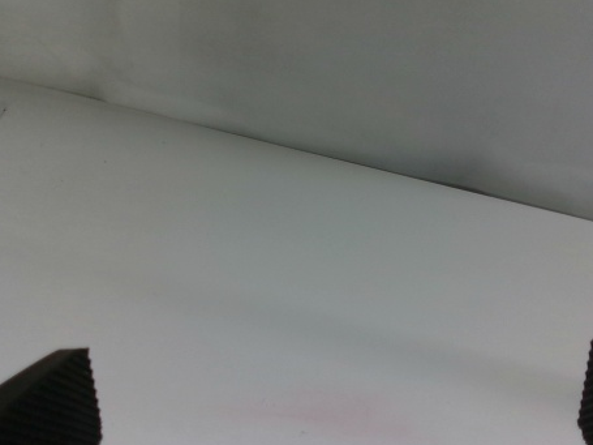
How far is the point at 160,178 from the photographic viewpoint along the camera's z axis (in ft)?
1.735

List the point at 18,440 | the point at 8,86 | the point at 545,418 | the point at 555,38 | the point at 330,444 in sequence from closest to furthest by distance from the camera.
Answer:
the point at 18,440
the point at 330,444
the point at 545,418
the point at 555,38
the point at 8,86

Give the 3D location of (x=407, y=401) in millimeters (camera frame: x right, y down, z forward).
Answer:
(70, 113, 370)

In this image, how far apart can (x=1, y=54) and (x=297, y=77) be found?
12.12 inches

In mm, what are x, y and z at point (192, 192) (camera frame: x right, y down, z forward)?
(-90, -26, 513)

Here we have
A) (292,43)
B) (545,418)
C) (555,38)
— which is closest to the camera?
(545,418)

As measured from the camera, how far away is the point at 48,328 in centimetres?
39.0

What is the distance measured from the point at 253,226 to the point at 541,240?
9.60 inches

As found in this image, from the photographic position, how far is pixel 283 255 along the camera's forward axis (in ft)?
1.517

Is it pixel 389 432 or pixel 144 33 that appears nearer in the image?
pixel 389 432

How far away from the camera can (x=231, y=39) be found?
53.0 centimetres

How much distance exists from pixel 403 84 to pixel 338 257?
170 millimetres

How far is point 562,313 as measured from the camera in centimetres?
43.6

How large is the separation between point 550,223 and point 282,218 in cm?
23.6

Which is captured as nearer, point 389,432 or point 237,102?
point 389,432

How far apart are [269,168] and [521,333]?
26.0 cm

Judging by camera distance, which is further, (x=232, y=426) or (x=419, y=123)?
(x=419, y=123)

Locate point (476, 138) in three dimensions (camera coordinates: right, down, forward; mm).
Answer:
(164, -76, 536)

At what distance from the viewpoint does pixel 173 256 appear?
45.4cm

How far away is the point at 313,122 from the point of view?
566 mm

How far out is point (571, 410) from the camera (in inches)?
14.74

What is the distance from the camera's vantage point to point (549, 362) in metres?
0.401

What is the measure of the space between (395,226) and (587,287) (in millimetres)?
157
